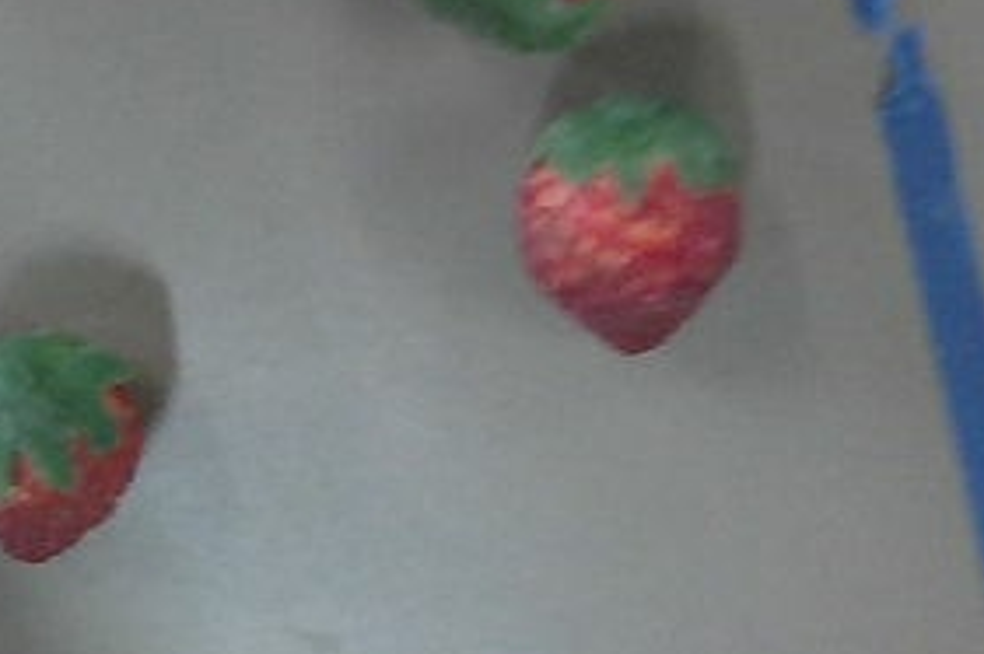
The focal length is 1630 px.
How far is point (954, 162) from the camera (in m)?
0.24
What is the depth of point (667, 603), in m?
0.26
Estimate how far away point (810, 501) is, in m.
0.25
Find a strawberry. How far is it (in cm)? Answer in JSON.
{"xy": [628, 201], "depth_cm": 21.7}
